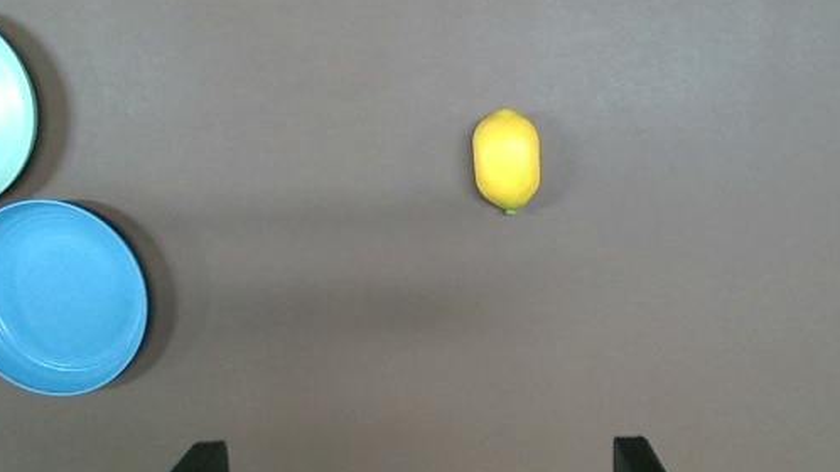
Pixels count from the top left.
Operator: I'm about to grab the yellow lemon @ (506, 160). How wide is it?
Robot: roughly 2.3 in
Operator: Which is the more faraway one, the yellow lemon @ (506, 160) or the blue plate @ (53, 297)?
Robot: the blue plate
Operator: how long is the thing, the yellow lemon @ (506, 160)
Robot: roughly 3.6 in
